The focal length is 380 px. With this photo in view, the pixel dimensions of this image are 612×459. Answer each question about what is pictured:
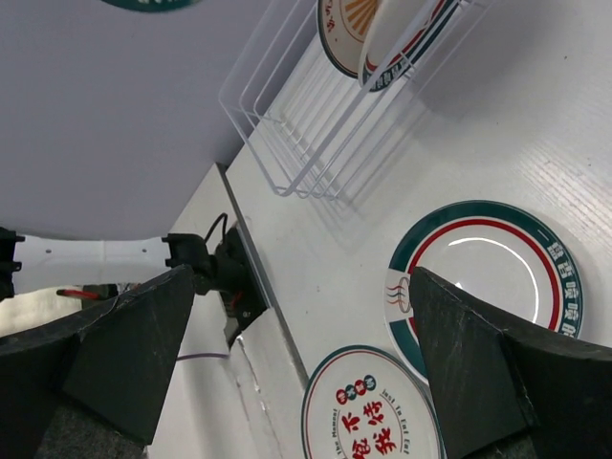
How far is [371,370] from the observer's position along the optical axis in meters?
0.452

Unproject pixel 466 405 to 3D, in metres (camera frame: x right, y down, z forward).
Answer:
(0.038, 0.045, 0.093)

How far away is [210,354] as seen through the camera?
0.708 m

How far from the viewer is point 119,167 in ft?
2.531

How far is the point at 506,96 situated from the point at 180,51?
543 millimetres

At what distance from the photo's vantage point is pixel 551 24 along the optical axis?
39.3 cm

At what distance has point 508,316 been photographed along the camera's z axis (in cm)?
9.3

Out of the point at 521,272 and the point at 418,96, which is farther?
the point at 418,96

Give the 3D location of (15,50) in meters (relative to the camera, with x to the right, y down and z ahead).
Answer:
(-0.456, -0.271, 0.569)

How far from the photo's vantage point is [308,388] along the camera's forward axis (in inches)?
19.72

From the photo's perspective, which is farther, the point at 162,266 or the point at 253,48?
the point at 253,48

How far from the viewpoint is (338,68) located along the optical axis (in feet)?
1.401

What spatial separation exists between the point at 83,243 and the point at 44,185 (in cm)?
31.0

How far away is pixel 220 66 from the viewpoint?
2.332ft

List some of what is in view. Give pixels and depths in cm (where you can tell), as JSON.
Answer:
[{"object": "green-and-red ringed plate", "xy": [484, 273], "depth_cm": 38.3}, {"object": "rack", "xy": [325, 124]}, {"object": "red-character plate", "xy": [378, 411], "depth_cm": 43.5}, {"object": "orange sunburst", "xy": [361, 15], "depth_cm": 39.8}]

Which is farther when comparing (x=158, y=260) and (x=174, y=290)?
(x=158, y=260)

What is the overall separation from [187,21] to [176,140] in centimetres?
23.4

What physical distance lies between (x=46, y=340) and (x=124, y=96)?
2.362 ft
